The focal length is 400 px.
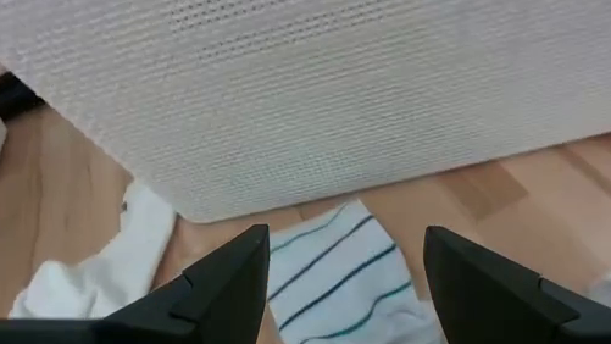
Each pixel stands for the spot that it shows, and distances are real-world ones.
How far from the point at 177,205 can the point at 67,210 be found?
0.456 ft

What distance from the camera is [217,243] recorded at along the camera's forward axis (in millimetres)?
275

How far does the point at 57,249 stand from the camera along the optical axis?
30.9cm

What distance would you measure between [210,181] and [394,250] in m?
0.117

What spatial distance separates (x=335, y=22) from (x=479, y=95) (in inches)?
3.69

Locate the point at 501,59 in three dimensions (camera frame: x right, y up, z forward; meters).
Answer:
(0.095, 0.055, 0.189)

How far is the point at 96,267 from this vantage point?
263 millimetres

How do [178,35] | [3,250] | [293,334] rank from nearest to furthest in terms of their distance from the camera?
[178,35] → [293,334] → [3,250]

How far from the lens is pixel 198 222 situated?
0.281 meters

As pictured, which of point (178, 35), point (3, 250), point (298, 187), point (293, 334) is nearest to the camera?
point (178, 35)

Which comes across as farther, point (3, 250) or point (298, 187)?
point (3, 250)

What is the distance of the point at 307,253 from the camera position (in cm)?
24.1

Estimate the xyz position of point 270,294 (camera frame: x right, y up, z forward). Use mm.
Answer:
(-21, -72, 231)

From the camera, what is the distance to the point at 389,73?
0.622ft

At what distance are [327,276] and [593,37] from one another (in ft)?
0.586

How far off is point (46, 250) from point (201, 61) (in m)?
0.236

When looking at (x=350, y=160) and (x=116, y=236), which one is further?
(x=116, y=236)

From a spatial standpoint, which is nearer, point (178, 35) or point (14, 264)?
point (178, 35)

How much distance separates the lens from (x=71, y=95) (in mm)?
183

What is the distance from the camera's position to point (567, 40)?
0.601 feet

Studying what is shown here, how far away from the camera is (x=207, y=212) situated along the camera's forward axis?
0.890 feet

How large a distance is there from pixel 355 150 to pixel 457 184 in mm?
76

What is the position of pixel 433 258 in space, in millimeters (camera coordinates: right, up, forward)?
(32, -21, 97)
